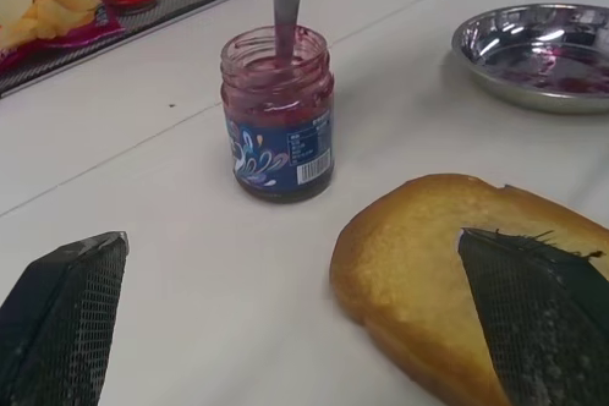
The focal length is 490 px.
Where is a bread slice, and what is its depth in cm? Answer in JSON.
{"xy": [399, 281], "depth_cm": 19.8}
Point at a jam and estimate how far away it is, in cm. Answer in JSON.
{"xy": [276, 100], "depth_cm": 22.6}
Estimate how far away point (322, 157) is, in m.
0.256
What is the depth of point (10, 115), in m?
0.387
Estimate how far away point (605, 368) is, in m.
0.060
